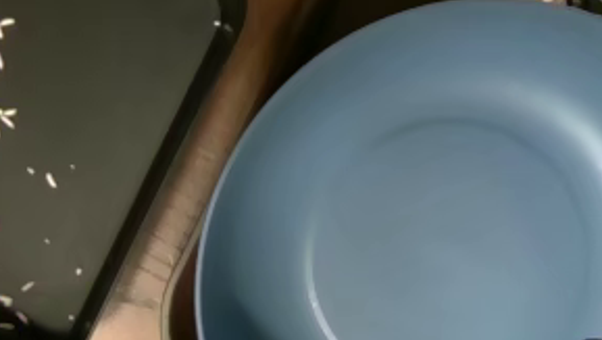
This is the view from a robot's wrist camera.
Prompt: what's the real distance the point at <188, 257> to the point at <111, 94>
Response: 74 mm

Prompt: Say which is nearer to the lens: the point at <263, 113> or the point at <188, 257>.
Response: the point at <263, 113>

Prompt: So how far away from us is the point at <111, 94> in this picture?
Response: 269 mm

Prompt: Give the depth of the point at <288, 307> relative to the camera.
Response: 279 mm

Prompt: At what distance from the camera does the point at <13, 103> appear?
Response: 265 mm

